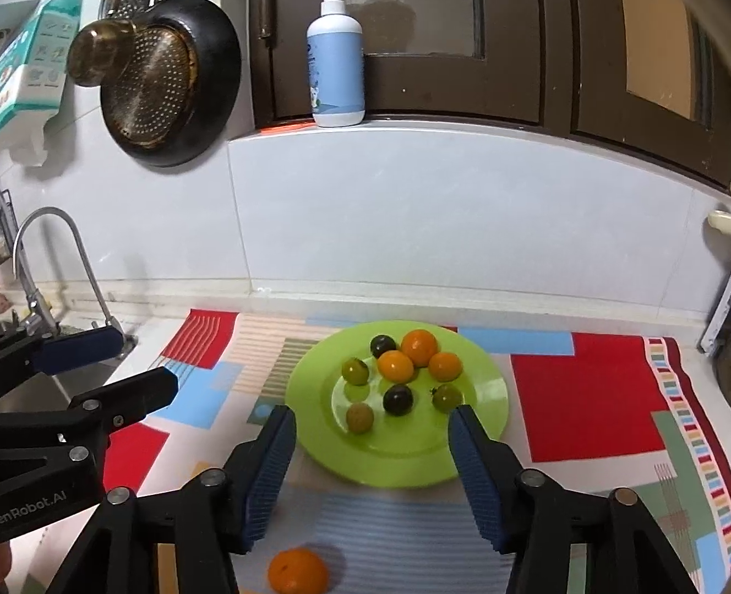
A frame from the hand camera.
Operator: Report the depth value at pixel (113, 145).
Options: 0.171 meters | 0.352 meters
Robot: 0.352 meters
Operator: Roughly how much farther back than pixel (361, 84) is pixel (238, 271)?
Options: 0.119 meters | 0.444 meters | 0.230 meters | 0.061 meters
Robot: 0.119 meters
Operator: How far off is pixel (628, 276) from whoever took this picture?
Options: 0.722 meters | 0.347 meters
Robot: 0.347 meters
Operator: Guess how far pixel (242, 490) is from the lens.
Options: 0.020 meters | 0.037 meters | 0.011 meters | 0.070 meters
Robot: 0.070 meters
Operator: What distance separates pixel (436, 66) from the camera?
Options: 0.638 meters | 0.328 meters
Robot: 0.328 meters
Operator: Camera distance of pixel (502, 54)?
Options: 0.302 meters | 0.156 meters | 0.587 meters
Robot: 0.302 meters
